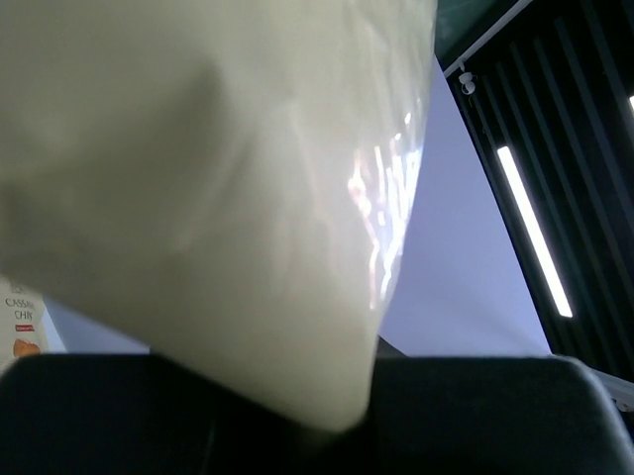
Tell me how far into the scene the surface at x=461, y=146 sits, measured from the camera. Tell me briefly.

Depth: 0.89 m.

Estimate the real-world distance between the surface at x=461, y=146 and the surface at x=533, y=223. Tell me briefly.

Somewhere around 1.79 m.

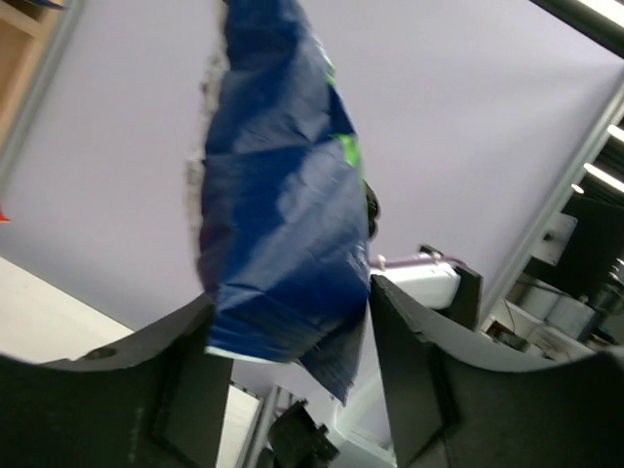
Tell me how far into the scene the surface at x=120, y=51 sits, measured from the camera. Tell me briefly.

Depth: 0.76 m.

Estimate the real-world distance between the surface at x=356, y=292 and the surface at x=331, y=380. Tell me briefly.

Somewhere around 0.03 m.

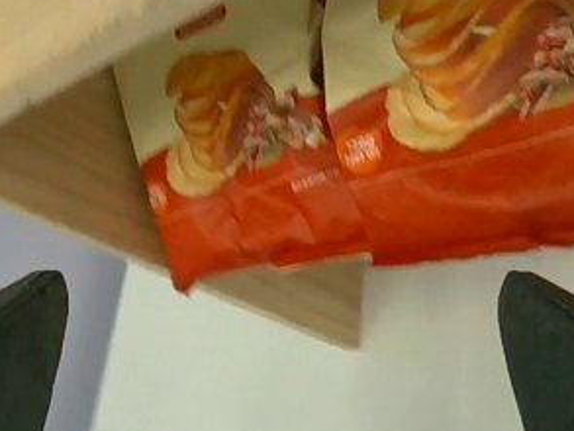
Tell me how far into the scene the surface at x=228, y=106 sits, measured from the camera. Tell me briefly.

Depth: 0.49 m.

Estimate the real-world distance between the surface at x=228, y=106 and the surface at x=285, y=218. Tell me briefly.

Somewhere around 0.08 m.

